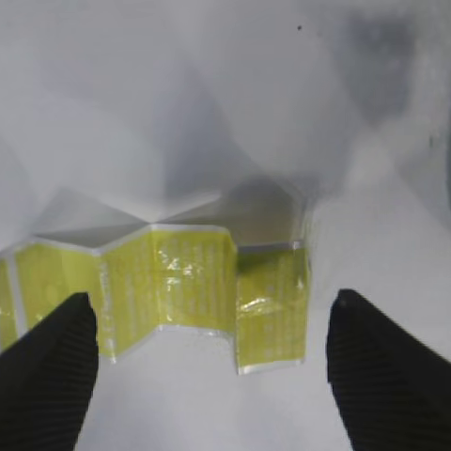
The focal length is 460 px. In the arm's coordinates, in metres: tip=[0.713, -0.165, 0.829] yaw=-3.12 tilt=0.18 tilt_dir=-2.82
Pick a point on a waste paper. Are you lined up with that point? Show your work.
Waste paper: pixel (157, 278)
Spot straight below the gripper: (194, 257)
Offset right in the image ≈ -0.011 m
Offset up in the image ≈ -0.009 m
Image right, in the arm's axes = (cos(yaw), sin(yaw)) = (cos(-3.12), sin(-3.12)) = (-1.000, -0.022)
Image up, in the arm's axes = (-sin(yaw), cos(yaw)) = (0.022, -1.000)
Move = offset right * image right + offset up * image up = -0.011 * (-1.000, -0.022) + (-0.009) * (0.022, -1.000) = (0.011, 0.009) m
New position = tip + move = (0.713, -0.165) + (0.011, 0.009) = (0.724, -0.156) m
Length of the move = sqrt(0.011^2 + 0.009^2) = 0.014 m
Lined up (within 0.02 m)? 0.014 < 0.02, so yes
